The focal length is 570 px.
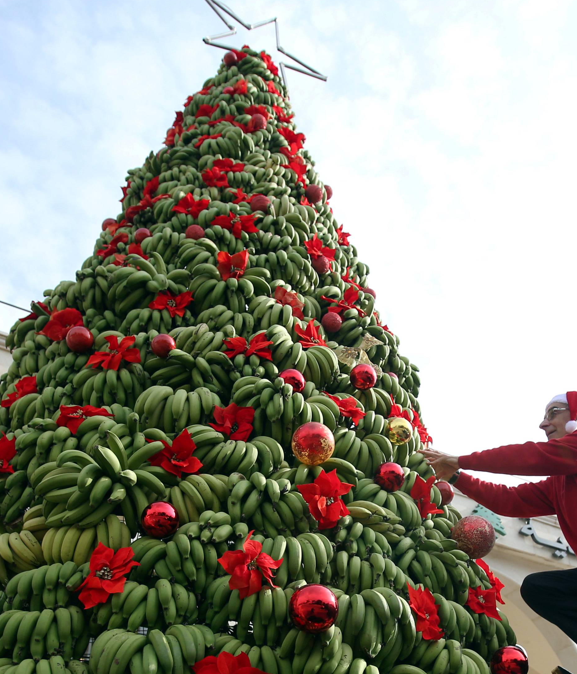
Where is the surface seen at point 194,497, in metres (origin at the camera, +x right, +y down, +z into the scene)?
(-0.39, 0.67, 2.38)

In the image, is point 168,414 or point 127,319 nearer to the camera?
point 168,414

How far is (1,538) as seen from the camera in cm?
234

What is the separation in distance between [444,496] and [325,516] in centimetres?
104

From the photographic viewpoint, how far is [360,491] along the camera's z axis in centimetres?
270

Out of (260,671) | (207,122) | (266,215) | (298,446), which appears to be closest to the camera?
(260,671)

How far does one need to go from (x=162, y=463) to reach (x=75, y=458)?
0.36 metres

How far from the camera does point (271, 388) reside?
8.79 feet

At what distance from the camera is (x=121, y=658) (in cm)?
191

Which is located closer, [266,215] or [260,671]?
[260,671]

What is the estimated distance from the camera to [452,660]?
2.33 m

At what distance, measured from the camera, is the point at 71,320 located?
3.22 m

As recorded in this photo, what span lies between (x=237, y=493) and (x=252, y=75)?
4.84m

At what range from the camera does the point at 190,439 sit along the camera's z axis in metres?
2.47

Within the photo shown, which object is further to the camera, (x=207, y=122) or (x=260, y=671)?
(x=207, y=122)

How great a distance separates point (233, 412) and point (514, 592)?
5316 millimetres

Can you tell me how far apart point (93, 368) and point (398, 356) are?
6.22 ft

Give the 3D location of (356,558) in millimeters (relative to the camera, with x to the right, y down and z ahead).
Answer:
(287, 931, 2384)

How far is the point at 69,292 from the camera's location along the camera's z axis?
10.9 ft

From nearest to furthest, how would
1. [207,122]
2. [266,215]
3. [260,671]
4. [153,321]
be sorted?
[260,671]
[153,321]
[266,215]
[207,122]

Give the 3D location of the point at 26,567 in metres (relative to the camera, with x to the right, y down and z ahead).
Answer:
(-1.06, 0.93, 2.30)

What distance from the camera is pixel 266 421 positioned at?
272cm

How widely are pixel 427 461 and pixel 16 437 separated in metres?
2.12
